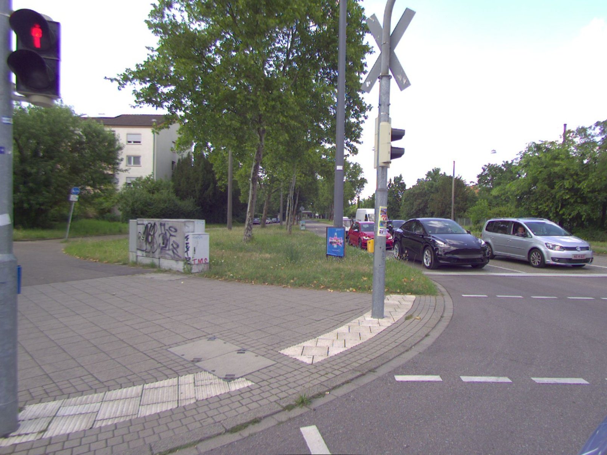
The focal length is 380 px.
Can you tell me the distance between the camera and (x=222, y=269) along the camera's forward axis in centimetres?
1006

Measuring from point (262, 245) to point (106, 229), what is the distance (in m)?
16.4

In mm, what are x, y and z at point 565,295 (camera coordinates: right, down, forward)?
(5290, 1329, 7375)

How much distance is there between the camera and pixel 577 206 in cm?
2955

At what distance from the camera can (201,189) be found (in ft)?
165

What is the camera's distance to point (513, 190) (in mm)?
33693

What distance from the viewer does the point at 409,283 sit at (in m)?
8.27

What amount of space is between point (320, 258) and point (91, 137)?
22.8 metres

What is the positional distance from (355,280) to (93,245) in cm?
1318

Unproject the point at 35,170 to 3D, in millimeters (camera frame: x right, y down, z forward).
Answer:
(-16173, -3299, 23555)

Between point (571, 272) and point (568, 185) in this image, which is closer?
point (571, 272)

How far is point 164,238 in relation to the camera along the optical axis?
36.6 feet

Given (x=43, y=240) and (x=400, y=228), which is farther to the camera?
(x=43, y=240)

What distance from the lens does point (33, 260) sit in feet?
42.1

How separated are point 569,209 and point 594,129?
734 centimetres

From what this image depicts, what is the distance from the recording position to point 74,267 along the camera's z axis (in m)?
11.3

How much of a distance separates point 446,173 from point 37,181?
205 ft

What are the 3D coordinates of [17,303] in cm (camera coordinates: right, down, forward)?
(-507, 129, 697)

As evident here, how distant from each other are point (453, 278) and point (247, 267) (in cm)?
541

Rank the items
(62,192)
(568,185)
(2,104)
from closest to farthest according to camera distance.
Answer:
(2,104) → (62,192) → (568,185)

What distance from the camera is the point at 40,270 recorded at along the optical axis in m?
10.6

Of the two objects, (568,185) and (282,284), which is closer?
(282,284)

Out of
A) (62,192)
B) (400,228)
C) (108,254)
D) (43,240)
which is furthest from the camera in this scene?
(62,192)
